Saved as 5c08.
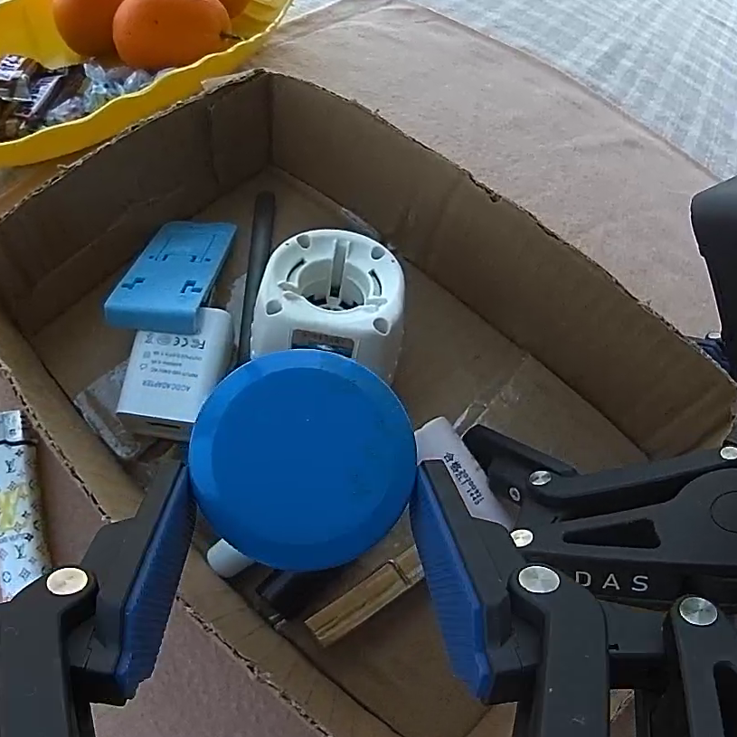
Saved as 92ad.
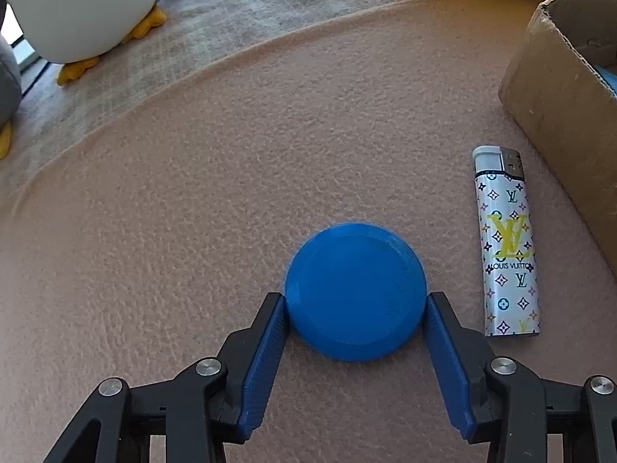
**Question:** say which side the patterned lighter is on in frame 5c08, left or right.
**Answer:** left

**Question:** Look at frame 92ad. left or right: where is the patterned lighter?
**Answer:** right

